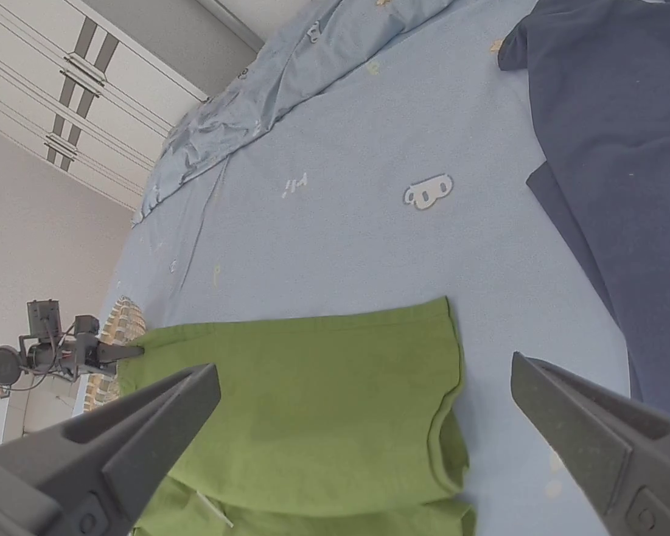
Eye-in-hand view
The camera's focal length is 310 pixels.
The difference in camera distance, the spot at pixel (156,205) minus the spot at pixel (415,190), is 788 mm.
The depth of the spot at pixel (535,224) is 209 mm.
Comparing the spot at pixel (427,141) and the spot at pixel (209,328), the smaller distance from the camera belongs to the spot at pixel (427,141).
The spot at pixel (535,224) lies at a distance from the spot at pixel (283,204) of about 341 mm.
